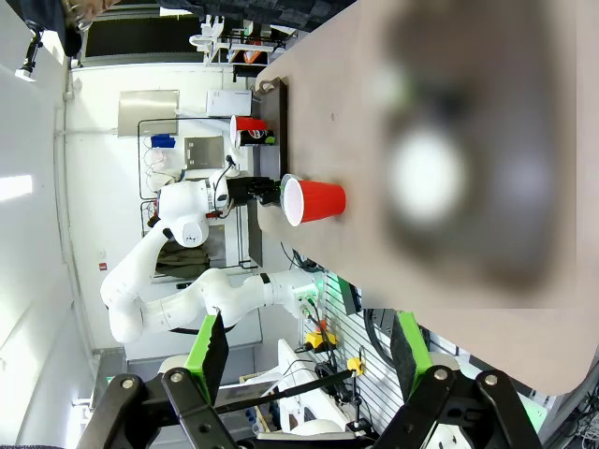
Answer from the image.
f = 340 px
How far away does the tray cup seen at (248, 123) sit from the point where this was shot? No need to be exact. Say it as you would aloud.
four feet
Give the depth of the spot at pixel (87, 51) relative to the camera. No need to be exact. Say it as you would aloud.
twelve feet
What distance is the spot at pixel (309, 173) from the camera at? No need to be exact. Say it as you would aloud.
three feet
